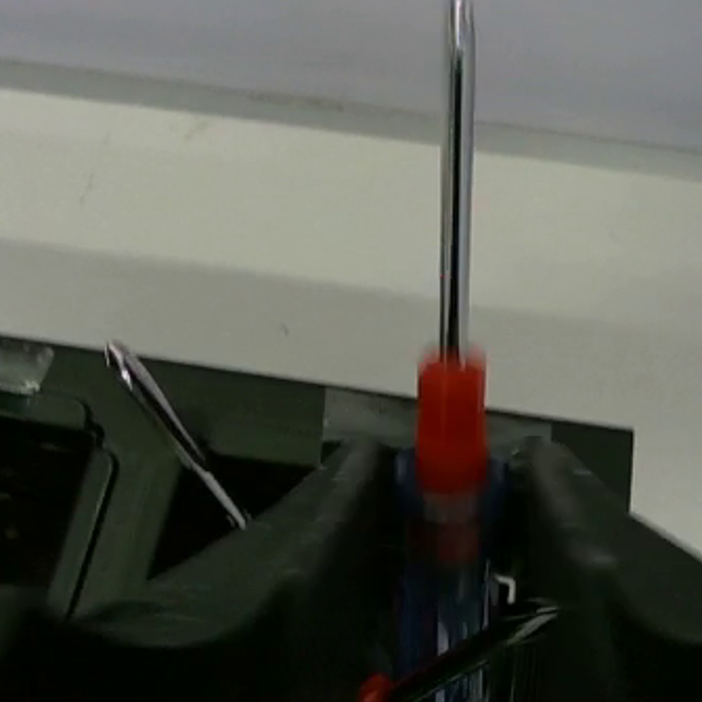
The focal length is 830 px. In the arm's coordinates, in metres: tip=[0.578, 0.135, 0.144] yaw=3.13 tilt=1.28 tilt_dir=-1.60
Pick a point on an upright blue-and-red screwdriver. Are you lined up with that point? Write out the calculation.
Upright blue-and-red screwdriver: pixel (455, 407)
Spot straight below the gripper: (449, 458)
Error right in the picture ≈ -0.001 m
Error up in the picture ≈ -0.001 m
Picture right, in the arm's axes = (cos(yaw), sin(yaw)) = (cos(3.13), sin(3.13)) = (-1.000, 0.012)
Picture up, in the arm's axes = (-sin(yaw), cos(yaw)) = (-0.012, -1.000)
Move = error right × picture right + error up × picture up = -0.001 × (-1.000, 0.012) + (-0.001) × (-0.012, -1.000) = (0.001, 0.001) m
New position = tip + move = (0.578, 0.135) + (0.001, 0.001) = (0.579, 0.136) m
Distance to move = √(0.001² + 0.001²) = 0.001 m
Lined up (within 0.02 m)? 0.001 < 0.02, so yes
